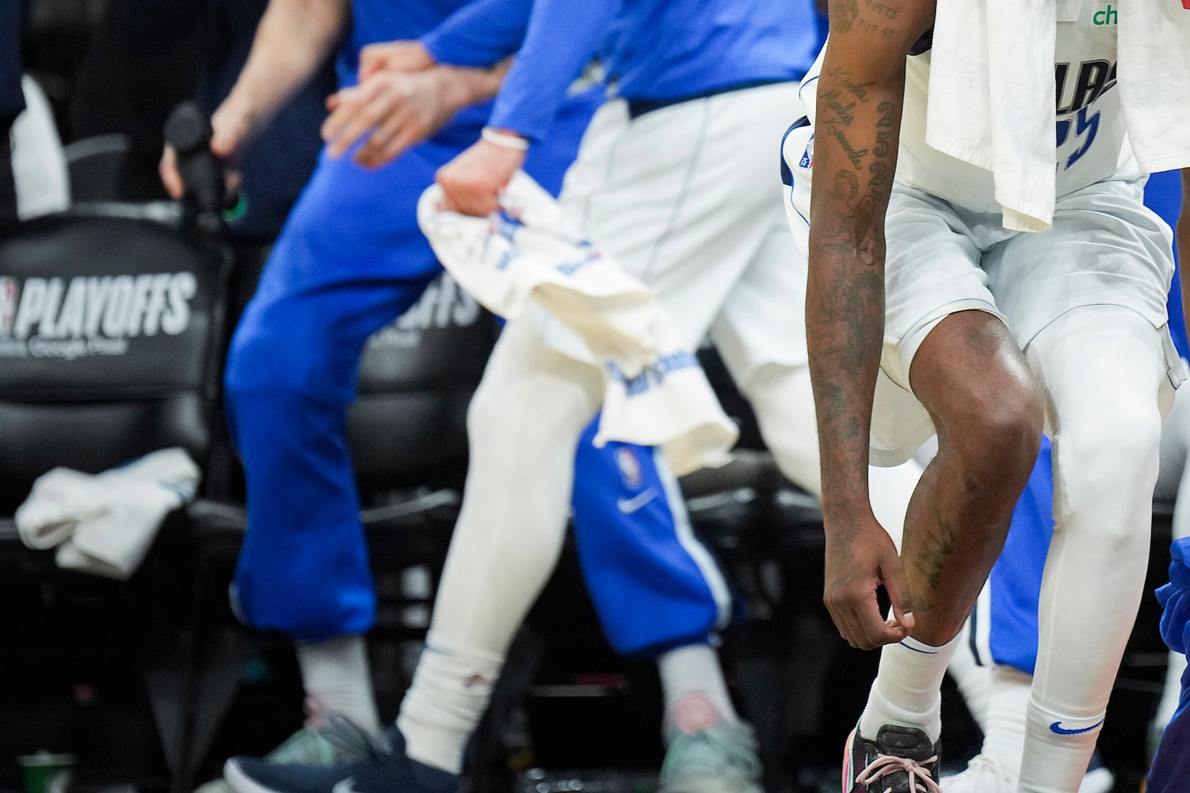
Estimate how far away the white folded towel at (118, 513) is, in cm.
1093.0
